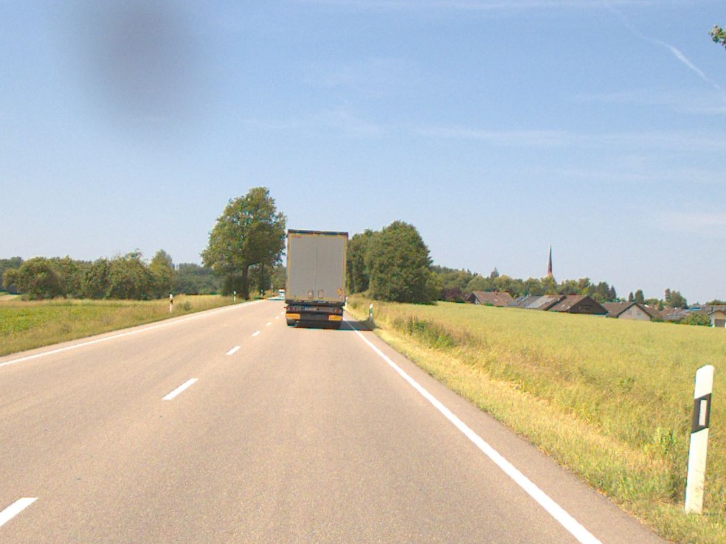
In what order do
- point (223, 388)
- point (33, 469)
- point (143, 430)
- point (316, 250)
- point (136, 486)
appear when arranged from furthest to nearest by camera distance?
point (316, 250)
point (223, 388)
point (143, 430)
point (33, 469)
point (136, 486)

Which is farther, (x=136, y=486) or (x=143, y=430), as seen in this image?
(x=143, y=430)

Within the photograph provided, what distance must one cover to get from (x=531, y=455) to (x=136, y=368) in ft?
41.7

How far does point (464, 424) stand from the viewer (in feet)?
46.9

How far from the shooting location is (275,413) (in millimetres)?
15029

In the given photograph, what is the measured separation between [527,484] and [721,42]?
6.48 meters

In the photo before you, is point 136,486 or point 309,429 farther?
point 309,429

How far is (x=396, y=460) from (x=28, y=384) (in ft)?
30.5

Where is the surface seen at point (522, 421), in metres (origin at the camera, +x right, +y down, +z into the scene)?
(1.93, 1.72, 14.37)

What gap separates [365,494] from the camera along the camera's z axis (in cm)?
907

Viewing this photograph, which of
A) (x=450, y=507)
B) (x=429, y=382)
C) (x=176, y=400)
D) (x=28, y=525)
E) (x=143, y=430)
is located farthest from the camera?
(x=429, y=382)

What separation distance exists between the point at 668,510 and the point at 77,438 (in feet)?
20.5

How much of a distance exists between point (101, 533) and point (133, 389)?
10754 mm

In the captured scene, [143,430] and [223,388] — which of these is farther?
[223,388]

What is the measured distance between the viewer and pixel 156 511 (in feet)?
27.4

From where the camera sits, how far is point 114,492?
903 cm

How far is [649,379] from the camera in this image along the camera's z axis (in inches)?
1036

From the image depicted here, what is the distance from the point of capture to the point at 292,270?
163ft

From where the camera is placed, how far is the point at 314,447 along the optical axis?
38.9 feet

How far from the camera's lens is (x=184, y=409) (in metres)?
15.4

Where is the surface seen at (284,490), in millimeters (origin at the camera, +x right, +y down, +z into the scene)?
(-612, 1616, 9217)

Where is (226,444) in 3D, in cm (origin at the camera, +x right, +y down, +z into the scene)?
(-138, 166, 1199)

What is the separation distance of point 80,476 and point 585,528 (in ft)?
13.7
